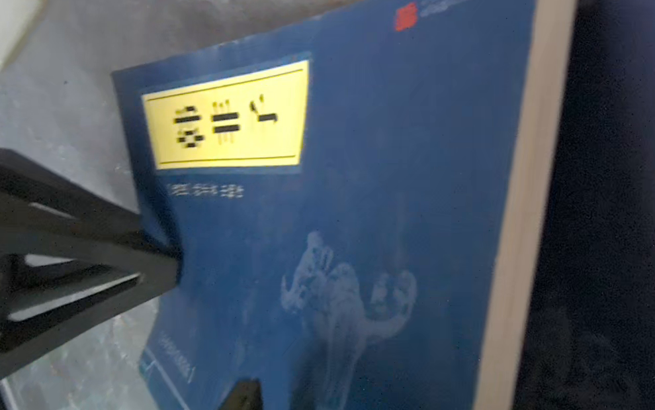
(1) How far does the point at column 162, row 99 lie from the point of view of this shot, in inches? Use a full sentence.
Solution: From the viewpoint of this photo, the point at column 162, row 99 is 7 inches away.
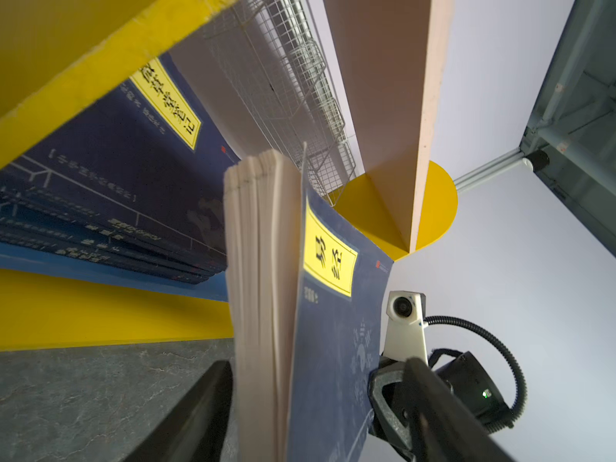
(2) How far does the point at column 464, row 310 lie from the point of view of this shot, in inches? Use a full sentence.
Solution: From the viewpoint of this photo, the point at column 464, row 310 is 30 inches away.
